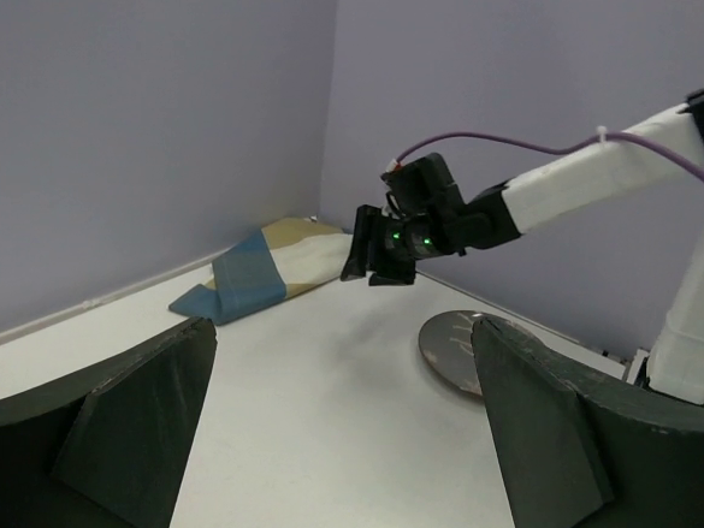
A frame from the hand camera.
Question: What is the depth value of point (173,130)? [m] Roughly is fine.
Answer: Somewhere near 0.76 m.

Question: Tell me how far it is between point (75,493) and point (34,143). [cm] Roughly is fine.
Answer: Estimated: 67 cm.

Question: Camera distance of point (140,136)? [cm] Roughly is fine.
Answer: Roughly 72 cm from the viewpoint.

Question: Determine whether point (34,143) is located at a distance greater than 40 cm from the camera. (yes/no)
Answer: yes

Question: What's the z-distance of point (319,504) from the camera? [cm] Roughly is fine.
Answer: 49 cm.

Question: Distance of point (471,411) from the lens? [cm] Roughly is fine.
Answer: Around 63 cm.

